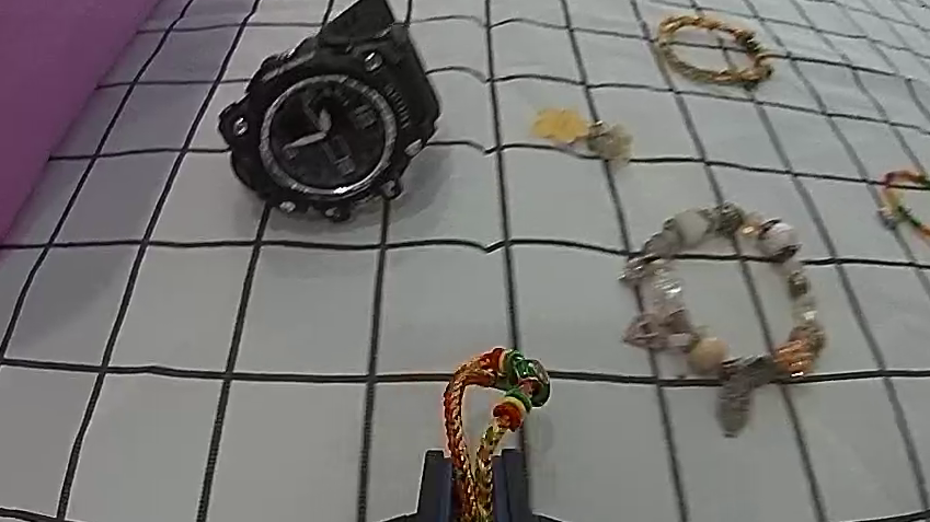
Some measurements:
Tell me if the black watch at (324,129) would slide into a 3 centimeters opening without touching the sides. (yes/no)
No
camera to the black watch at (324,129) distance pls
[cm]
The camera is 18.2 centimeters from the black watch at (324,129).
